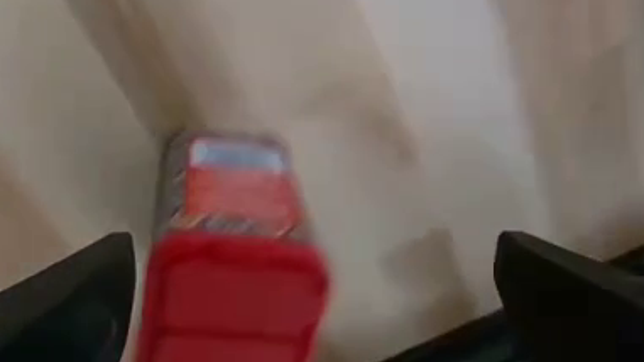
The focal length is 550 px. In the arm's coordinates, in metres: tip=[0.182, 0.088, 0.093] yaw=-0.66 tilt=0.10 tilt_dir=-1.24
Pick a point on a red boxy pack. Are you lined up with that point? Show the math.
Red boxy pack: at (235, 288)
Where the gripper would land: (275, 101)
Gap right in the image ≈ -0.017 m
Gap up in the image ≈ -0.017 m
Image right, in the arm's axes = (cos(yaw), sin(yaw)) = (cos(-0.66), sin(-0.66)) = (0.790, -0.613)
Image up, in the arm's axes = (-sin(yaw), cos(yaw)) = (0.613, 0.790)
Move = gap right · image right + gap up · image up = -0.017 · (0.790, -0.613) + (-0.017) · (0.613, 0.790) = (-0.024, -0.003) m
New position = tip + move = (0.182, 0.088) + (-0.024, -0.003) = (0.158, 0.085) m
Length of the move = √((-0.024)² + (-0.003)²) = 0.024 m
Lined up (within 0.02 m)? 0.024 ≥ 0.02, so no
